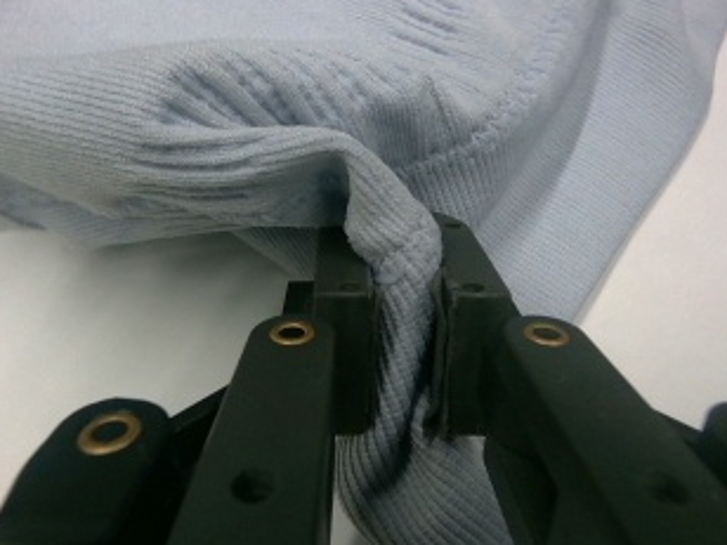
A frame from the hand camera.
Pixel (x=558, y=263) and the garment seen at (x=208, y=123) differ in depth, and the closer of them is the garment seen at (x=208, y=123).
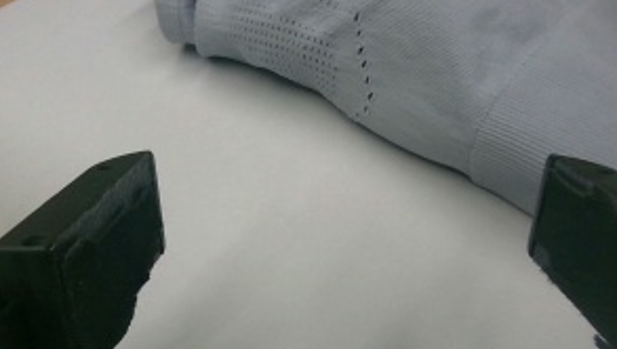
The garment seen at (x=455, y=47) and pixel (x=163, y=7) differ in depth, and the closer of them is the garment seen at (x=455, y=47).
